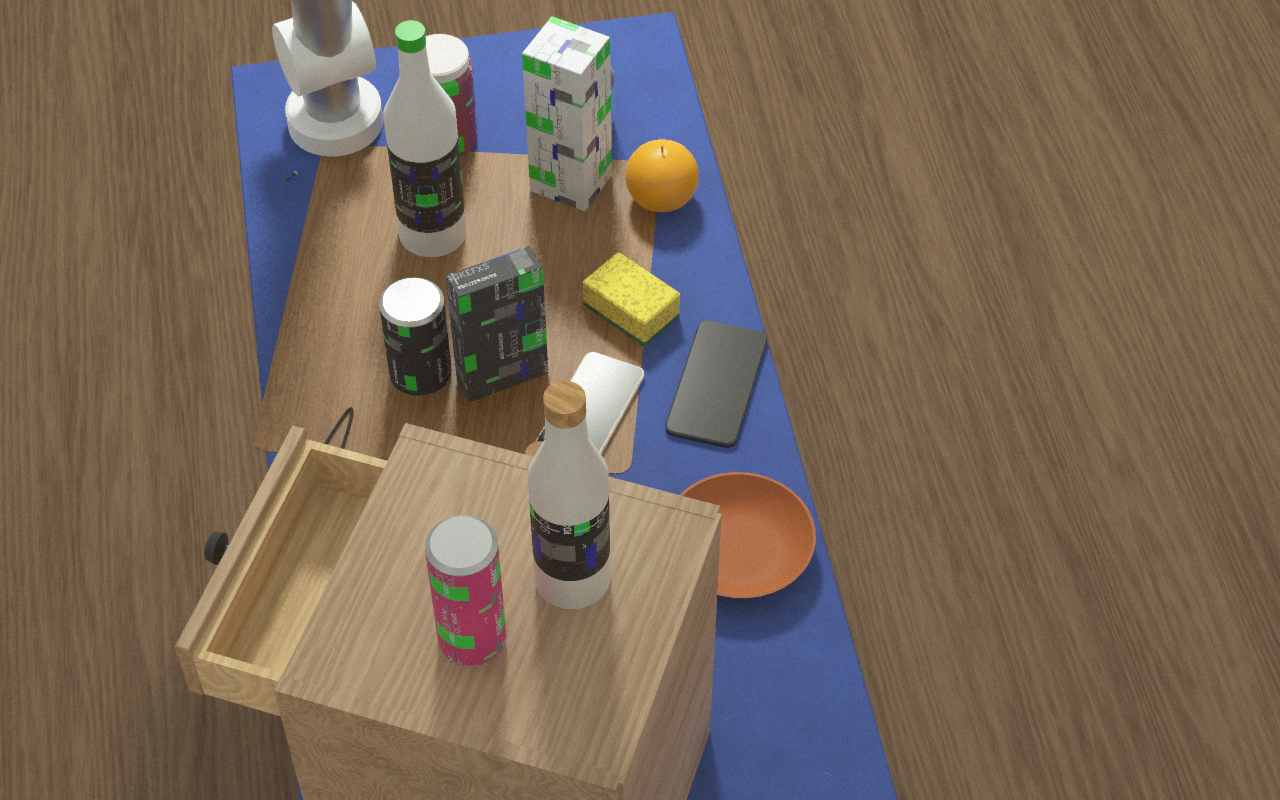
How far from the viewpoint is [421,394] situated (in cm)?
224.1

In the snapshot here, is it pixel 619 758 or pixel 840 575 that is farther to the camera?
pixel 840 575

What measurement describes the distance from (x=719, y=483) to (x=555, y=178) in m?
0.445

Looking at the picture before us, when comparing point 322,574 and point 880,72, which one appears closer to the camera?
point 322,574

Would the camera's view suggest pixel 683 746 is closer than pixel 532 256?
Yes

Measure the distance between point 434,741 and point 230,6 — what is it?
2.421 meters

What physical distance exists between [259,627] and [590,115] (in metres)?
0.792

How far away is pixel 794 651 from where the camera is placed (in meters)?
2.058

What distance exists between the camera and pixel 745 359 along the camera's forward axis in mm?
2270

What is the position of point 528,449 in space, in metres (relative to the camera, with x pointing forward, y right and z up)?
(2.106, -0.110, -0.049)

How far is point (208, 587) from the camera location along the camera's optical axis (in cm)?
169.7

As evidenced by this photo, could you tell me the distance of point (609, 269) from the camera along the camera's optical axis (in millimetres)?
2305

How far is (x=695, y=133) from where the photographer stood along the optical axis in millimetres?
2489

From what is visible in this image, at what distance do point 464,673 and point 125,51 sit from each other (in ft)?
7.657

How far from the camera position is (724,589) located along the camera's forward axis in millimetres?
2087

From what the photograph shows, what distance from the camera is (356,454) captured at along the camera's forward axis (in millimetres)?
1793

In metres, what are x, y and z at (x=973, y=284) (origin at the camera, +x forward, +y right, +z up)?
(3.358, 0.525, 0.182)
